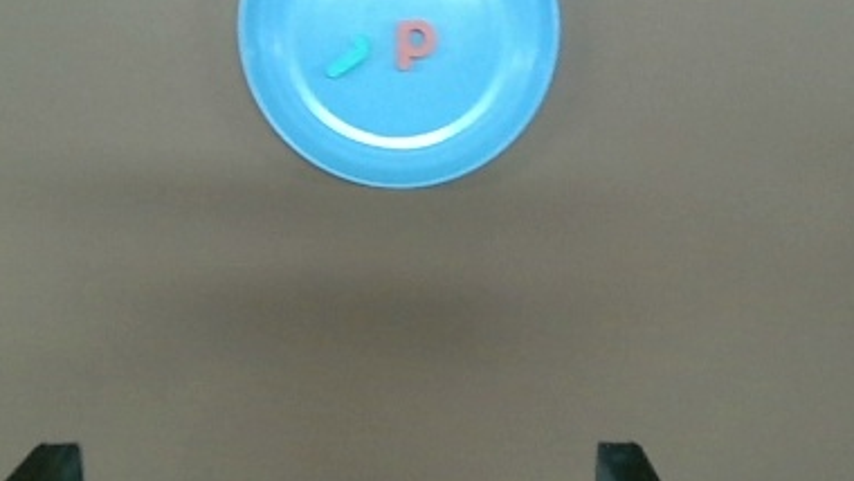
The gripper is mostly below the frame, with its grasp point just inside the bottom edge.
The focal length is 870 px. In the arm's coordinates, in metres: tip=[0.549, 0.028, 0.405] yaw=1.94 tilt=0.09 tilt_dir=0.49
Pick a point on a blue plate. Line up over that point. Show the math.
Blue plate: at (461, 111)
Spot straight below the gripper: (375, 117)
Offset right in the picture: about 0.056 m
Offset up in the picture: about 0.003 m
Picture right, in the arm's axes = (cos(yaw), sin(yaw)) = (cos(1.94), sin(1.94)) = (-0.361, 0.933)
Picture up, in the arm's axes = (-sin(yaw), cos(yaw)) = (-0.933, -0.361)
Move = offset right * picture right + offset up * picture up = 0.056 * (-0.361, 0.933) + 0.003 * (-0.933, -0.361) = (-0.023, 0.051) m
Goal = tip + move = (0.549, 0.028) + (-0.023, 0.051) = (0.526, 0.079) m
Length of the move = sqrt((-0.023)^2 + 0.051^2) = 0.056 m
Lined up before the move (within 0.02 m)? 0.056 >= 0.02, so no
